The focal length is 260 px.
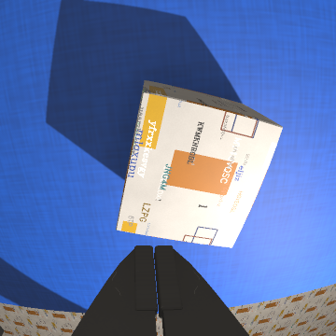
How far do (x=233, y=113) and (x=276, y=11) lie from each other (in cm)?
15.1

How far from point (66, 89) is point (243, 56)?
18.2cm

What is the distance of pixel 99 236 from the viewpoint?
1.035 feet

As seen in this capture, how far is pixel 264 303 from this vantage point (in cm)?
161.8

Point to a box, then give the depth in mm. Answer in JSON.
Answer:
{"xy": [194, 166], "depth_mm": 183}

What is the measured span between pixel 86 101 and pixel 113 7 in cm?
9.8

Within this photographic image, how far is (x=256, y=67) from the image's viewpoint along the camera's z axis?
0.243 metres

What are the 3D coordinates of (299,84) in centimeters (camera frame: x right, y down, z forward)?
(14.8, -9.0, 25.2)

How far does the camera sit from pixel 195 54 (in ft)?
0.769

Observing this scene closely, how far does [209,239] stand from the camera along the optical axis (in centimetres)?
21.2

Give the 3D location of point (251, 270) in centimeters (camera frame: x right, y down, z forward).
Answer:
(13.1, 15.3, 36.0)

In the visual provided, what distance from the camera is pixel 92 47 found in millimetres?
223

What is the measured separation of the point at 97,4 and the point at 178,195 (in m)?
0.191

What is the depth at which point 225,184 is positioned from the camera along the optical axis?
0.627ft

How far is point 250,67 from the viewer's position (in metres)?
0.242
